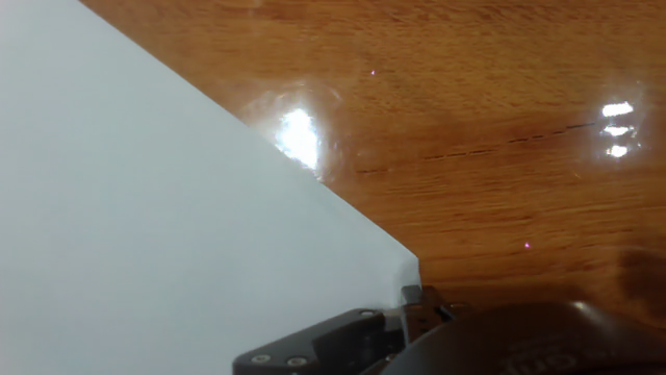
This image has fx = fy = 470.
The scene depth at the spot at pixel (x=307, y=45) is 25 cm.
The distance from the camera to the spot at pixel (x=477, y=268) comes out to 24 cm.
The spot at pixel (x=591, y=283) has a depth from the camera of 24 cm.
